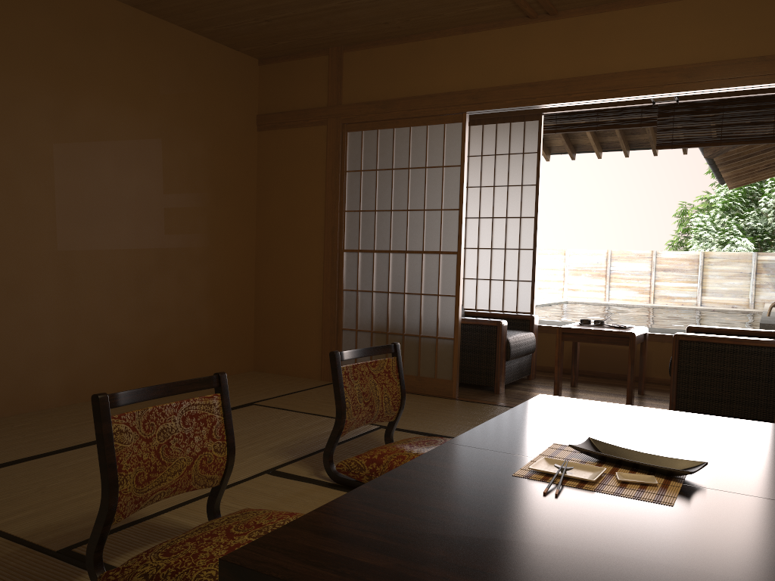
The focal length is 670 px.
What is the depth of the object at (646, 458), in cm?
190.5
